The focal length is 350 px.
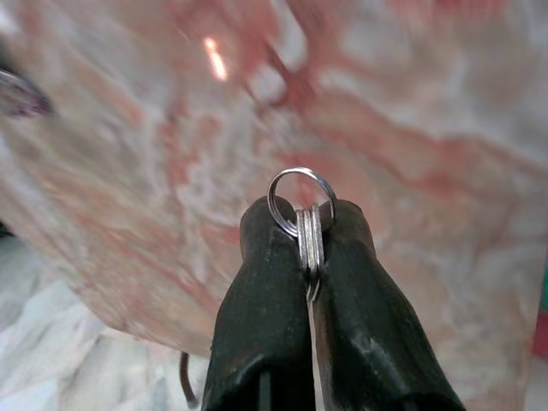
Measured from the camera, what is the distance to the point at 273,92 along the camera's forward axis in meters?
0.24

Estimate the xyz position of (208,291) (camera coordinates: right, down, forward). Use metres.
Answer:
(-0.091, 0.120, 0.467)

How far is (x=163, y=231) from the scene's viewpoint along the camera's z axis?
42.3 cm

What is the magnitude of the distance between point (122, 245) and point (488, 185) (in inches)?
18.21

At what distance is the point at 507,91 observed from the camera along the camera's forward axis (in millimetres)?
178

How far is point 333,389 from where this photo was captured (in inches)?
2.56

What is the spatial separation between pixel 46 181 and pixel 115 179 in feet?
0.54

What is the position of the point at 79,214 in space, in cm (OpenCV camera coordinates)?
(-28.9, 1.8, 50.7)

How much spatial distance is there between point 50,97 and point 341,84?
31.2 cm

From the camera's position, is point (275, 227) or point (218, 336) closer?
point (218, 336)

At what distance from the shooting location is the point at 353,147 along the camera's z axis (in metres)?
0.24

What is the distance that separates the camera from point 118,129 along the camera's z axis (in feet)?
1.12

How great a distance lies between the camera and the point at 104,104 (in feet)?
1.08

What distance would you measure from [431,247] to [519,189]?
7.4cm

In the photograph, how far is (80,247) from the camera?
0.59 meters

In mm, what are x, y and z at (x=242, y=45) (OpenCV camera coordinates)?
(-22, -103, 228)

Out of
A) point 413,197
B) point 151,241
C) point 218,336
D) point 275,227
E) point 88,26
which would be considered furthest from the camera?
point 151,241

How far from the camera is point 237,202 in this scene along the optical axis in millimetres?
327

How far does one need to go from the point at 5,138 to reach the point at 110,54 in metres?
0.29

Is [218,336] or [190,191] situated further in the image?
[190,191]

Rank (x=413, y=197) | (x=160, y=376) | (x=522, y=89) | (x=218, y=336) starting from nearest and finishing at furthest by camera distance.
1. (x=218, y=336)
2. (x=522, y=89)
3. (x=413, y=197)
4. (x=160, y=376)

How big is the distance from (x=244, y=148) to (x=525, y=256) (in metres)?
0.21

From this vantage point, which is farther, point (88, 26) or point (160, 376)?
point (160, 376)
